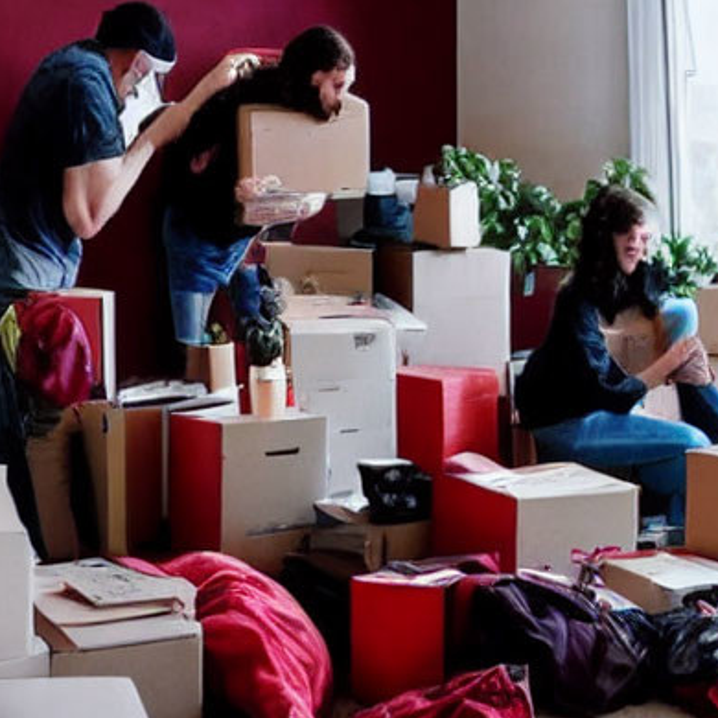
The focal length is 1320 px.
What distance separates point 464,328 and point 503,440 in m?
0.43

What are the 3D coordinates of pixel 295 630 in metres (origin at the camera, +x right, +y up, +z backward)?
(-0.12, -0.51, -2.58)

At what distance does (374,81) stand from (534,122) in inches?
27.2

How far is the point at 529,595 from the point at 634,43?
298cm

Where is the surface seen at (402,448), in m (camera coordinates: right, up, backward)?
(0.13, -0.26, -3.94)

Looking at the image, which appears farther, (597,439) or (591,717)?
(597,439)

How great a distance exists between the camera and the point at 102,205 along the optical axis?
3.35 m

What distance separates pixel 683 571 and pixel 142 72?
187 cm

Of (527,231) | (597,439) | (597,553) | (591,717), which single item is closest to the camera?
(591,717)

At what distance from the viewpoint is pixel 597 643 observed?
257 cm

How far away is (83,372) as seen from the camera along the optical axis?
316 cm

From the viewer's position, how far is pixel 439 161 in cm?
544

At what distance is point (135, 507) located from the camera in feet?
10.6

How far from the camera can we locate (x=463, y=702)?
237 cm

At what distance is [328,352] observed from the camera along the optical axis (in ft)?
11.9

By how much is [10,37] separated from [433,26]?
6.75 feet

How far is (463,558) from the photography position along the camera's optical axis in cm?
287

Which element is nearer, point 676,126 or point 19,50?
point 19,50

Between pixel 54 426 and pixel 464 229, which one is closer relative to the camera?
pixel 54 426

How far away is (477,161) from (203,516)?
70.5 inches

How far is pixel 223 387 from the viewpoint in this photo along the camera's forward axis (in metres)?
3.75

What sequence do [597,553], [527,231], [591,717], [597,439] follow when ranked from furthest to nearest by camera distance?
[527,231] → [597,439] → [597,553] → [591,717]

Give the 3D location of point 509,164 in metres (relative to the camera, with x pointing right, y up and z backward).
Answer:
(0.53, 0.68, -4.58)
